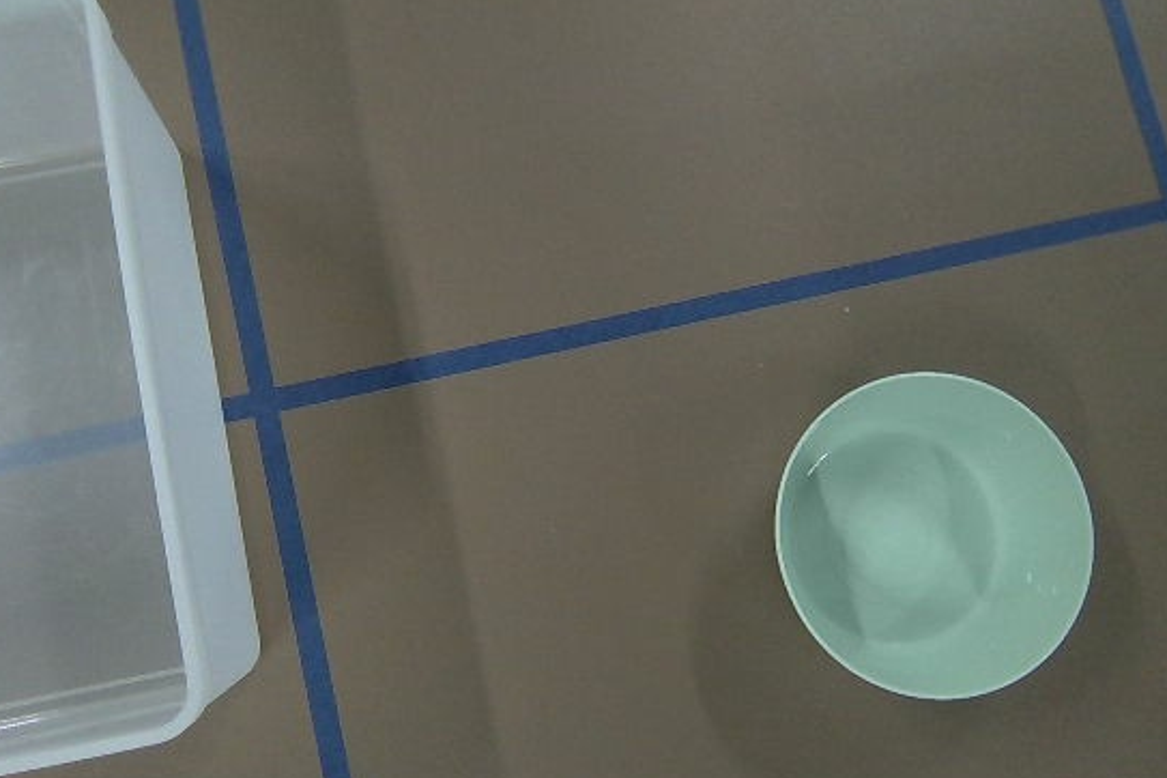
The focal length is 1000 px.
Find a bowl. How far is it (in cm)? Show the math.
Pixel: (931, 503)
Edge pixels: (934, 372), (934, 697)
Span in the image = 697 - 372 = 325 px
True span: about 12.0 cm
Distance from the camera = focal length * true span / span in the image = 1000 * 12.0 / 325 = 36.9 cm
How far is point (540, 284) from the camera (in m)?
0.412
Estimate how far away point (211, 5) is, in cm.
41.8
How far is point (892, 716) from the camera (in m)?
0.398
